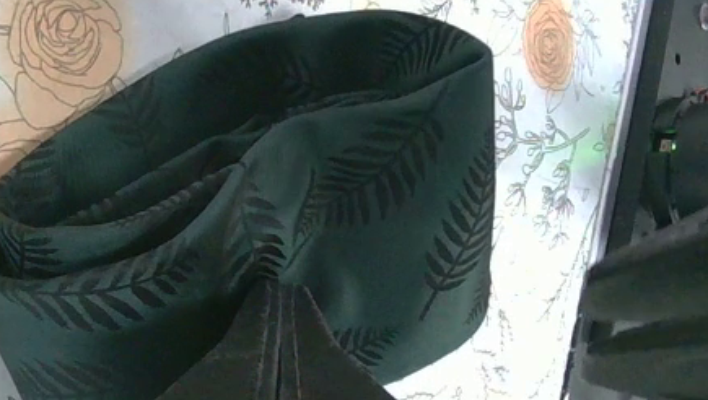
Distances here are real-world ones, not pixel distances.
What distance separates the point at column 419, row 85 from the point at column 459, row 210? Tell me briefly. The distance is about 1 in.
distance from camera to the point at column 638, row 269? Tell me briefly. Looks like 5 in.
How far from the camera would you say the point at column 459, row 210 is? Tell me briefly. Looks like 6 in.
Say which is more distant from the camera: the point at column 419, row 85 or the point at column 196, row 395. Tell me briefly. It's the point at column 419, row 85.
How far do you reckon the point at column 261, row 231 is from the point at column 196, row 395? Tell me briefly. About 2 in.
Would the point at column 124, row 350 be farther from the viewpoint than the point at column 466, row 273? No
